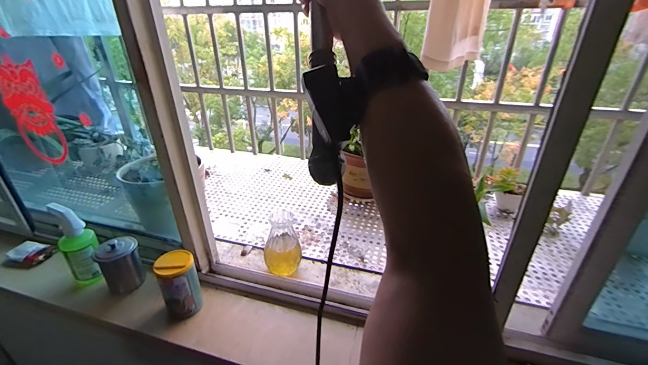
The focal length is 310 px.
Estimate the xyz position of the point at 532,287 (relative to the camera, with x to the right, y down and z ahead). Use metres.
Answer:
(0.481, 0.241, 0.706)

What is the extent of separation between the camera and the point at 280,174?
1.241 meters

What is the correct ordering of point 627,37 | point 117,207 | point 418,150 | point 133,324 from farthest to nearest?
point 117,207
point 627,37
point 133,324
point 418,150

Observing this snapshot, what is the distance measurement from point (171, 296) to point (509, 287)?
56.2 cm

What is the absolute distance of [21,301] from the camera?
107.2 centimetres

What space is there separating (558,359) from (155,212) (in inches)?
34.93

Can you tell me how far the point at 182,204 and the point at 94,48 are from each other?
1.343 m

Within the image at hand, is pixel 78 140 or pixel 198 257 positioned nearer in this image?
pixel 198 257

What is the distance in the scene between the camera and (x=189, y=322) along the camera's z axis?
57.7 centimetres

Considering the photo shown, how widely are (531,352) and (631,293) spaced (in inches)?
17.23

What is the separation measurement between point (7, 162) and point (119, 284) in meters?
1.095

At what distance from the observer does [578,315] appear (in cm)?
48.7

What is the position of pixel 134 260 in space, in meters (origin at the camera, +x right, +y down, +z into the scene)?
(-0.394, 0.161, 0.634)

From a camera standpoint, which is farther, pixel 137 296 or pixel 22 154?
pixel 22 154

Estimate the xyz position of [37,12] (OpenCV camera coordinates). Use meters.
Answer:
(-0.856, -0.508, 0.914)

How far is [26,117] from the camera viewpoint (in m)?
0.697

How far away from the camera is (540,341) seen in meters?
0.494

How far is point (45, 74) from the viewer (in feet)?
4.404

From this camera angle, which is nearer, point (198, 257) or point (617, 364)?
point (617, 364)

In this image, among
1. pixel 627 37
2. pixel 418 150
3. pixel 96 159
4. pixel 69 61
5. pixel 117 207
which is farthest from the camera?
pixel 69 61

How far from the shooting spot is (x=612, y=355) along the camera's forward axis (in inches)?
18.04

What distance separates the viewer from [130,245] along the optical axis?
63.3 cm

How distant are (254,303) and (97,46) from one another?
151.3 centimetres
